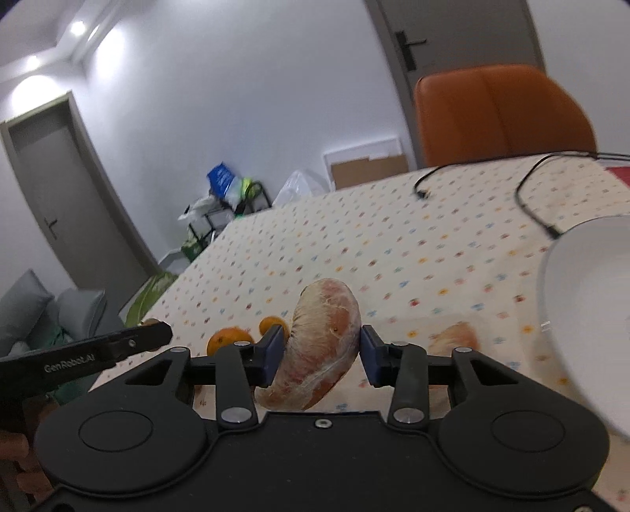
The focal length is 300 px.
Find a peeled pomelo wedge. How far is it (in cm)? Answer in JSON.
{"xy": [319, 347], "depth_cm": 11.6}
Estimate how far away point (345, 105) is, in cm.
145.3
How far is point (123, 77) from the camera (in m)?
1.562
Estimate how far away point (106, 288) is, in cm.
206.0
